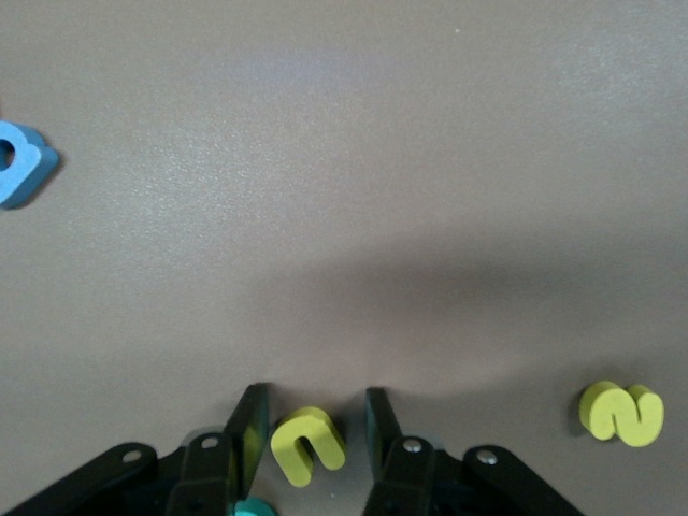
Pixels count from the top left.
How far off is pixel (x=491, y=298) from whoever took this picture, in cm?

15.1 centimetres

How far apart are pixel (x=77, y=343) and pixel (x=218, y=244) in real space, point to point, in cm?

6.8 centimetres

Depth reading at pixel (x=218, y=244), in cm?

15.4 centimetres

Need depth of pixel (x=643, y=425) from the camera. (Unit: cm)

14.4 centimetres

